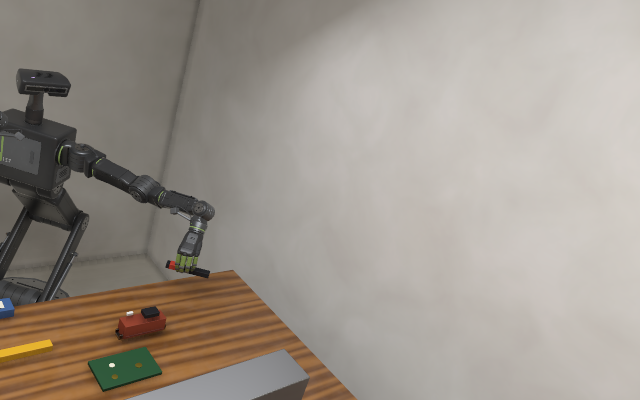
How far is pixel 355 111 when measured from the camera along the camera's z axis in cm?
225.1

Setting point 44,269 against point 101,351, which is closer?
point 101,351

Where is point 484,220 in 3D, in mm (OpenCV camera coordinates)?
(572, 71, 1849)

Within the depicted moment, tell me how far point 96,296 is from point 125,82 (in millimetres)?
1576

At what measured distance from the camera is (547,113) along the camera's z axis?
1.676m

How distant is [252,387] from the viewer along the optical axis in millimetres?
659

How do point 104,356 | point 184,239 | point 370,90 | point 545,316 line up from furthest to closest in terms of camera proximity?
point 370,90
point 184,239
point 545,316
point 104,356

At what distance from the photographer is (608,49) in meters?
1.542

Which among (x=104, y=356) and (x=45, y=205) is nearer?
(x=104, y=356)

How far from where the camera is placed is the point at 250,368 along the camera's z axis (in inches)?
27.08

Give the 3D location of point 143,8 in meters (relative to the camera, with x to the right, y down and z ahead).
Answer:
(-0.955, -1.036, 2.877)

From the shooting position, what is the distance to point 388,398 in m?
2.198

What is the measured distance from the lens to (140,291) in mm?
1935

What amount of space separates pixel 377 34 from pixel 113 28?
1.513m

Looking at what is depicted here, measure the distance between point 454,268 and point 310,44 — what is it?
1200mm

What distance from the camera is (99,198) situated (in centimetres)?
325.9

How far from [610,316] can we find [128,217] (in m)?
2.838

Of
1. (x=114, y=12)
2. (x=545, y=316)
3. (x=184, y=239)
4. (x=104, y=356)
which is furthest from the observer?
(x=114, y=12)

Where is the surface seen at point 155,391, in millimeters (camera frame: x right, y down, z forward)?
(-188, 219, 607)

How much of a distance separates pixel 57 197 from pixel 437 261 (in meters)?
1.670

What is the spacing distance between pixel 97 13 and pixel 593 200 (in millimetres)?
2470

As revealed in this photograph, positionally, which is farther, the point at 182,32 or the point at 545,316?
the point at 182,32

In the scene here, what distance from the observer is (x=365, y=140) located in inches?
87.37
